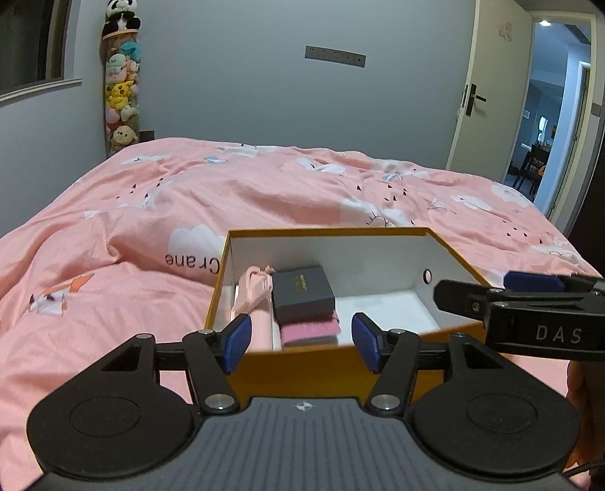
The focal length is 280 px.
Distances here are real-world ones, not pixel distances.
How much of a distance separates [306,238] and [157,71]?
1946 millimetres

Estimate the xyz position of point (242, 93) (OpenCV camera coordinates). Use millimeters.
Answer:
(-419, -1086, 1683)

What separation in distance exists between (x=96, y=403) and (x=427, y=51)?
2290 millimetres

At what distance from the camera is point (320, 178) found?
0.570 m

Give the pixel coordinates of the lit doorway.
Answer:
[555,106]

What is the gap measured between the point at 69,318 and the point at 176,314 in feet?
0.460

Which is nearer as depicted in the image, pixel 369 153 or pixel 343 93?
pixel 343 93

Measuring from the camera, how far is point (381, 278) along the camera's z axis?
1.393ft

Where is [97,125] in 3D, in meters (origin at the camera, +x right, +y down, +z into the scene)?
(-1.418, -0.869, 1.405)

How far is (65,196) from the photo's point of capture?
1.572 feet

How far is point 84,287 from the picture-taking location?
0.283 metres

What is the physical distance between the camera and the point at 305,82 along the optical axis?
1.686 metres

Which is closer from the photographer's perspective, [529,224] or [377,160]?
[529,224]

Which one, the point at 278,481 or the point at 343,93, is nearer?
the point at 278,481

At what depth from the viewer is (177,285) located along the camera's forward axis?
0.368 meters

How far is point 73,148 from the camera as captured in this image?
120.3 centimetres

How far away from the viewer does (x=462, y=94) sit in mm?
1636

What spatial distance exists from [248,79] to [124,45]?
0.950 meters
